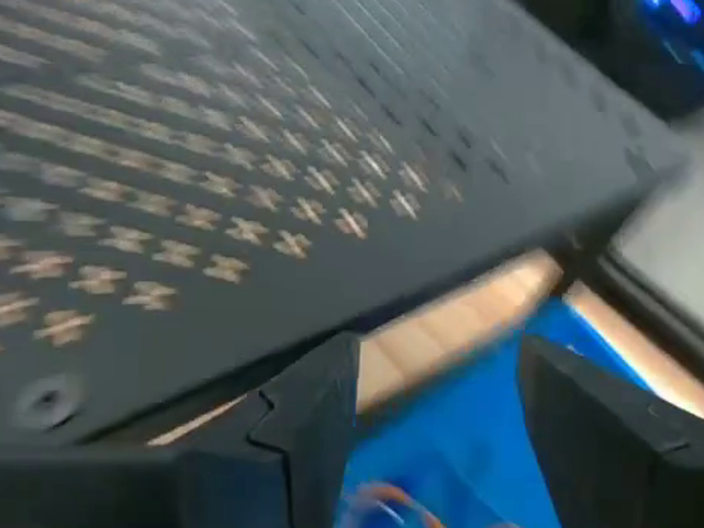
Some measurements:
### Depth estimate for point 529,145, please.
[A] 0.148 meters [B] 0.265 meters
[A]

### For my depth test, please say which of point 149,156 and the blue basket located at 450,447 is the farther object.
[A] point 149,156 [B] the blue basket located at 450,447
[B]

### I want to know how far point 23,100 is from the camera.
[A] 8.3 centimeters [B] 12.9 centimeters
[B]

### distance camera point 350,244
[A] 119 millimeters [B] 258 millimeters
[A]

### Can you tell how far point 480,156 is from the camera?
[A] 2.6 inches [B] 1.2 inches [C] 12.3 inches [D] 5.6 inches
[D]

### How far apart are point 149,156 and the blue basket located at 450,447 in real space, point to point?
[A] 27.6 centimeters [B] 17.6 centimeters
[B]

